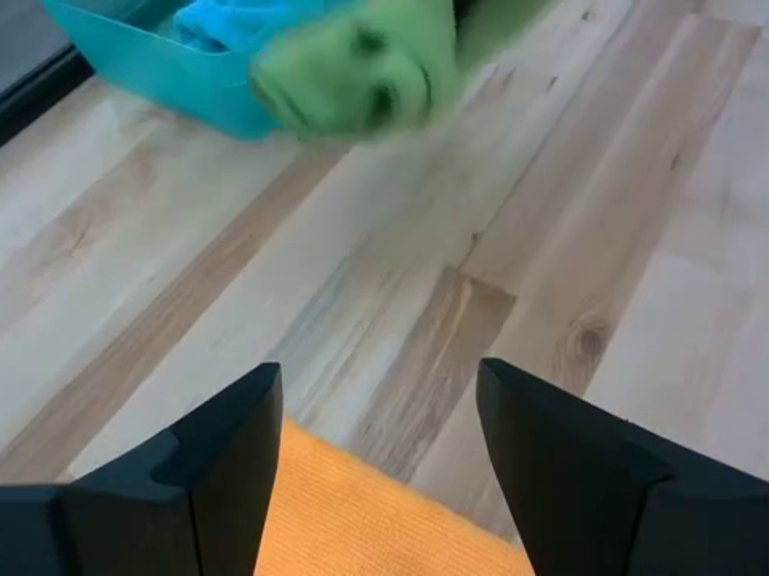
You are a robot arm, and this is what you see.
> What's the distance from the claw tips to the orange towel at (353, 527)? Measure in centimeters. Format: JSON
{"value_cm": 11.2}
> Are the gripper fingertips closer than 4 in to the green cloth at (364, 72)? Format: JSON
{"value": false}
